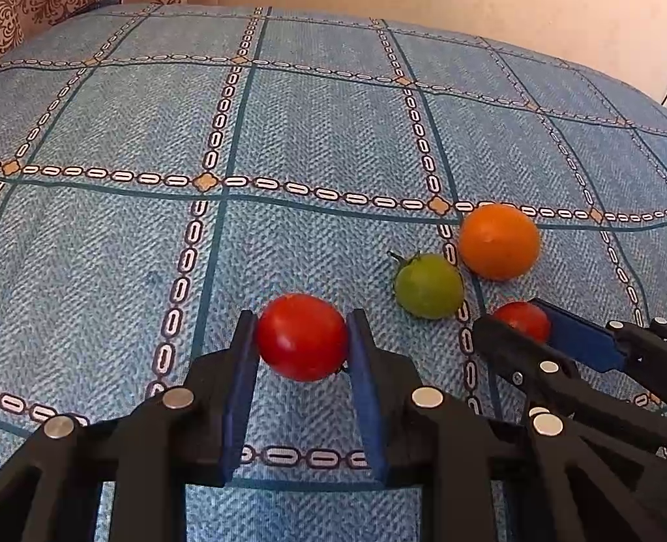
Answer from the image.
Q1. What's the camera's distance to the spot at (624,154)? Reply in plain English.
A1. The spot at (624,154) has a depth from the camera of 285 millimetres.

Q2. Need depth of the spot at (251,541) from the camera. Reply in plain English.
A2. By my estimate, the spot at (251,541) is 114 millimetres from the camera.

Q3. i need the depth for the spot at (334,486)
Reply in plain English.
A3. From the lens, the spot at (334,486) is about 131 millimetres away.

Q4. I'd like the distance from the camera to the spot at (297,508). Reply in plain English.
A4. From the lens, the spot at (297,508) is about 123 millimetres away.

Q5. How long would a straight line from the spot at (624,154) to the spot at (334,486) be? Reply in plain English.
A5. The spot at (624,154) and the spot at (334,486) sit about 355 millimetres from each other.

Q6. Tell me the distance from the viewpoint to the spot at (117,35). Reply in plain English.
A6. Seen from the camera, the spot at (117,35) lies at a depth of 280 millimetres.

